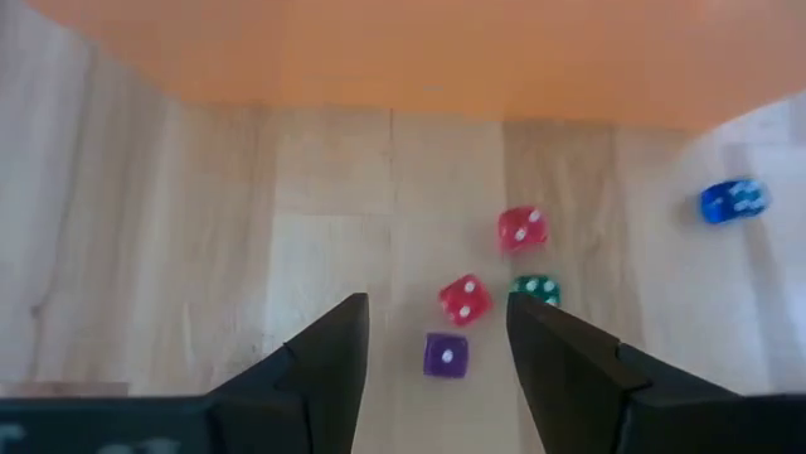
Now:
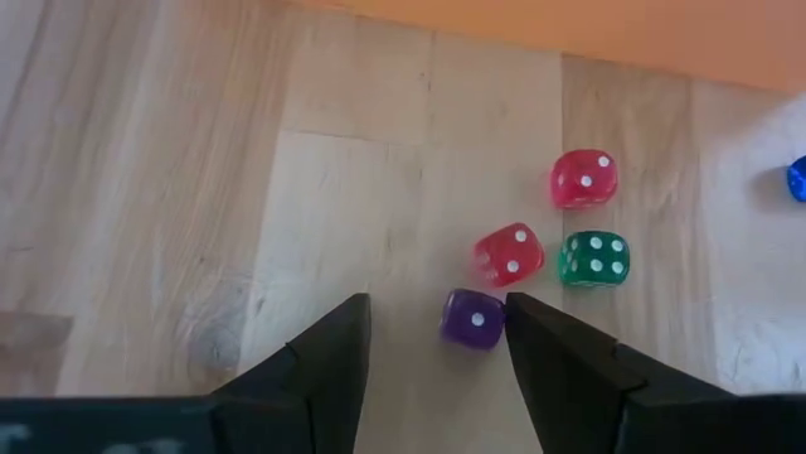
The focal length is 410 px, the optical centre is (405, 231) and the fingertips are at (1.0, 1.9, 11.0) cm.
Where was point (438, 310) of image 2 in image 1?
[416, 351]
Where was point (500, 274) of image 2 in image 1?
[456, 317]
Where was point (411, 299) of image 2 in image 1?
[393, 343]
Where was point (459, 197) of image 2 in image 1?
[422, 253]
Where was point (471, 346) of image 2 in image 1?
[447, 376]
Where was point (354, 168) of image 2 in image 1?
[336, 238]
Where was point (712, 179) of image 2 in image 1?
[636, 213]
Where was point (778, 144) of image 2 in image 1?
[691, 175]
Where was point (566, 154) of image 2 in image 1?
[506, 211]
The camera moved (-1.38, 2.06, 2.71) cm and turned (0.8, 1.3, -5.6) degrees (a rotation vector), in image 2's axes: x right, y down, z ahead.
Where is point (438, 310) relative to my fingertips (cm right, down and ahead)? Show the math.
Match in image 1: (416, 351)
Lens distortion: small
With the camera's turn undone = (416, 351) rotated by (-0.8, -1.3, 5.6) degrees = (395, 357)
Shift in y = 357 - 310 = 47 px
Pixels from centre = 357 - 231 = 126 px
Depth = (focal length * move down - pixels from centre * move ahead) / shift = (410 * 2.06 - 126 * 2.71) / 47 = (844.6 - 341.46) / 47 = 503.14 / 47 = 10.7 cm
Right of the camera = (x - centre x) * depth / focal length = (438 - 405) * 10.7 / 410 = 0.9 cm
Down from the camera = (y - centre y) * depth / focal length = (310 - 231) * 10.7 / 410 = 2.1 cm
Offset = (right, down, depth) - fingertips = (0.9, 2.1, 10.7) - (1.0, 1.9, 11.0) = (-0.1, 0.2, -0.3) cm
Would the fingertips close on that exact spot? yes
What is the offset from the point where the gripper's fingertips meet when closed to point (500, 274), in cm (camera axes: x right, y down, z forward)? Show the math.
Match in image 1: (456, 317)
Lens distortion: small
With the camera's turn undone = (456, 317) rotated by (-0.8, -1.3, 5.6) degrees = (438, 327)
Shift in x = 438 - 500 = -62 px
Pixels from centre = 438 - 405 = 33 px
Depth = (focal length * move right - pixels from centre * move ahead) / shift = (410 * (-1.38) - 33 * 2.71) / (-62) = (-565.8 - 89.43) / (-62) = -655.23 / (-62) = 10.6 cm
Right of the camera = (x - centre x) * depth / focal length = (500 - 405) * 10.6 / 410 = 2.5 cm
Down from the camera = (y - centre y) * depth / focal length = (274 - 231) * 10.6 / 410 = 1.1 cm
Offset = (right, down, depth) - fingertips = (2.5, 1.1, 10.6) - (1.0, 1.9, 11.0) = (1.5, -0.8, -0.4) cm
Would the fingertips close on that exact spot? yes
